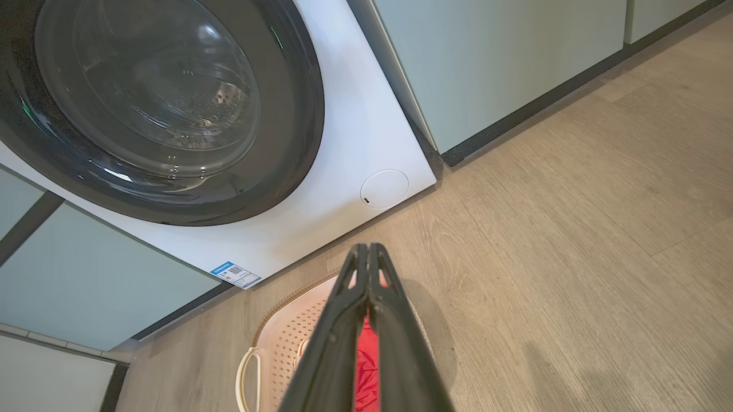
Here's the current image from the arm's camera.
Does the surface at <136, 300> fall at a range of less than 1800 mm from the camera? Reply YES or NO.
YES
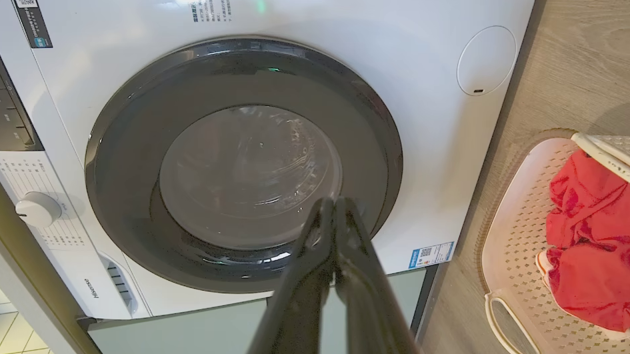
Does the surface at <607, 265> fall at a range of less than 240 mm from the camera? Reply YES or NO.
NO
